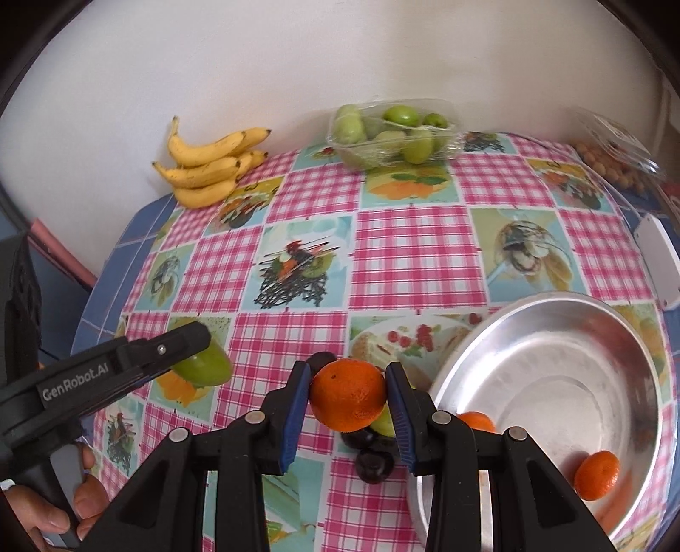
which one is more distant the point at [159, 251] or the point at [350, 317]
The point at [159, 251] is further.

Estimate the camera's range to the point at [265, 361]. A rough figure will do.
It's about 232 millimetres away.

Tell me the distance from the camera to the point at [415, 211]. A rough figure will do.
The depth is 271 millimetres.

Can you measure the point at [549, 299] to the point at [415, 211]? A rough figure will do.
About 171 millimetres, straight-line.

How far apart are the point at [265, 361] and the point at [239, 403] in real space, point to point? A rough figure will do.
roughly 49 millimetres

